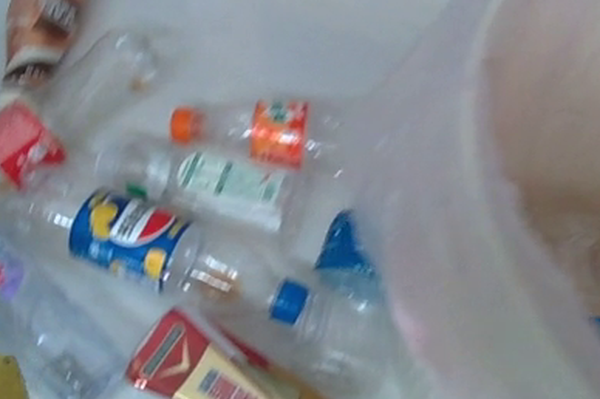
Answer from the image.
To push the blue-labelled bottle at (127, 234) off the nearer of the photo's left and right edges, which side of it do I poke, left or right?
(A) left
(B) right
B
Discarding the one that sits higher in the picture, which of the small orange-labelled bottle at (276, 127) or the red-and-gold labelled bottle at (231, 393) is kept?
(A) the small orange-labelled bottle
(B) the red-and-gold labelled bottle
B
Which half of the photo would a careless crop have to discard to lose the part of the bin at (436, 234), left or right?
(A) right
(B) left
A
Coming at the blue-labelled bottle at (127, 234) from the side opposite the gripper: is that from the left or right in the image?
(A) left
(B) right
A
Which side edge, right or left, could the bin at (436, 234) reach only after the longer sideways trip?
(A) right
(B) left
B
